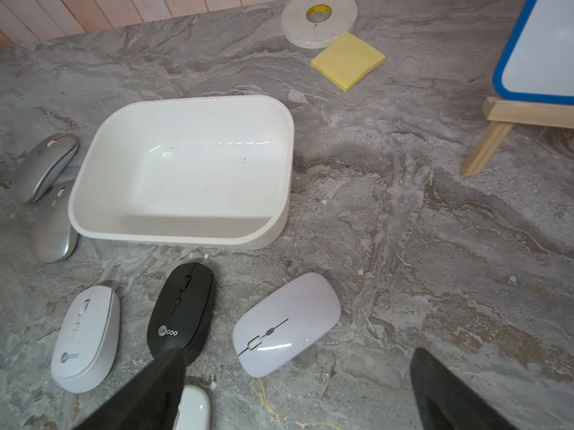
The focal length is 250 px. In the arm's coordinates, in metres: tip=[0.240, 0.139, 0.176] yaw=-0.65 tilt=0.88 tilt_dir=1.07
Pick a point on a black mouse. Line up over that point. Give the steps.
Black mouse: at (182, 307)
Where the gripper would land: (327, 344)
Gap right in the image ≈ -0.144 m
Gap up in the image ≈ 0.031 m
Image right, in the arm's axes = (cos(yaw), sin(yaw)) = (cos(-0.65), sin(-0.65)) = (0.796, -0.605)
Image up, in the arm's axes = (-sin(yaw), cos(yaw)) = (0.605, 0.796)
Move = gap right × image right + gap up × image up = -0.144 × (0.796, -0.605) + 0.031 × (0.605, 0.796) = (-0.096, 0.112) m
Goal = tip + move = (0.240, 0.139) + (-0.096, 0.112) = (0.144, 0.251) m
Distance to move = √((-0.096)² + 0.112²) = 0.148 m
Lined up before the move (within 0.02 m)? 0.148 ≥ 0.02, so no
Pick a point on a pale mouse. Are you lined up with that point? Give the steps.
Pale mouse: at (286, 323)
Where the gripper would land: (327, 344)
Gap right in the image ≈ -0.038 m
Gap up in the image ≈ 0.017 m
Image right, in the arm's axes = (cos(yaw), sin(yaw)) = (cos(-0.65), sin(-0.65)) = (0.796, -0.605)
Image up, in the arm's axes = (-sin(yaw), cos(yaw)) = (0.605, 0.796)
Move = gap right × image right + gap up × image up = -0.038 × (0.796, -0.605) + 0.017 × (0.605, 0.796) = (-0.020, 0.037) m
Goal = tip + move = (0.240, 0.139) + (-0.020, 0.037) = (0.220, 0.176) m
Distance to move = √((-0.020)² + 0.037²) = 0.042 m
Lined up (within 0.02 m)? 0.042 ≥ 0.02, so no
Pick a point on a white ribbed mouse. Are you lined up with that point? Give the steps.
White ribbed mouse: at (86, 338)
Where the gripper would land: (327, 344)
Gap right in the image ≈ -0.249 m
Gap up in the image ≈ 0.003 m
Image right, in the arm's axes = (cos(yaw), sin(yaw)) = (cos(-0.65), sin(-0.65)) = (0.796, -0.605)
Image up, in the arm's axes = (-sin(yaw), cos(yaw)) = (0.605, 0.796)
Move = gap right × image right + gap up × image up = -0.249 × (0.796, -0.605) + 0.003 × (0.605, 0.796) = (-0.196, 0.153) m
Goal = tip + move = (0.240, 0.139) + (-0.196, 0.153) = (0.044, 0.292) m
Distance to move = √((-0.196)² + 0.153²) = 0.249 m
Lined up (within 0.02 m)? 0.249 ≥ 0.02, so no
